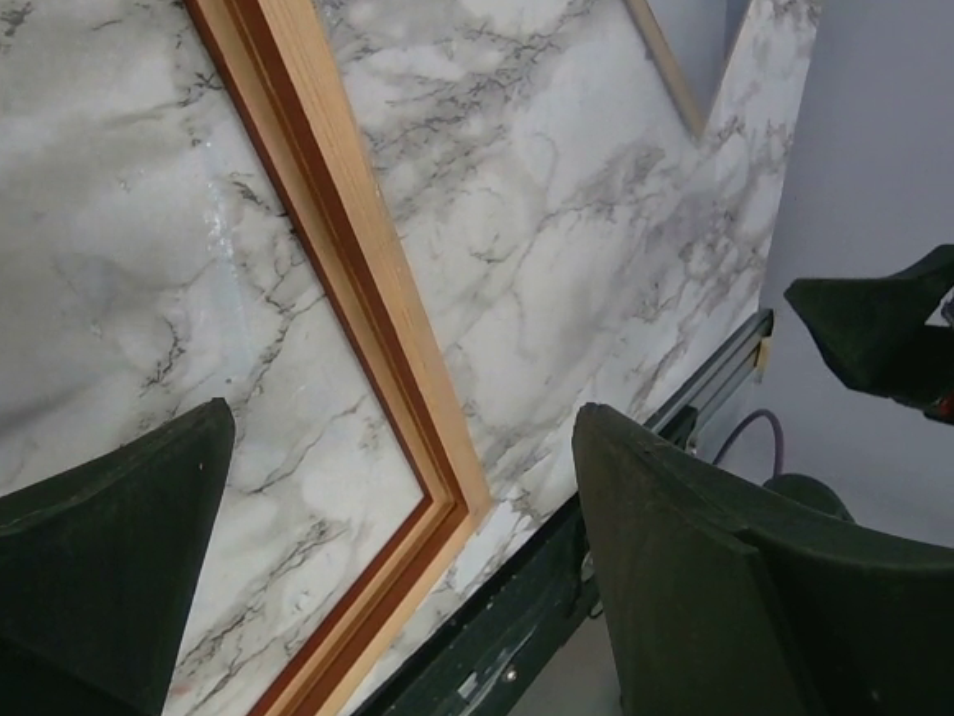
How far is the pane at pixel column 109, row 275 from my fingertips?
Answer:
Close to 7.9 centimetres.
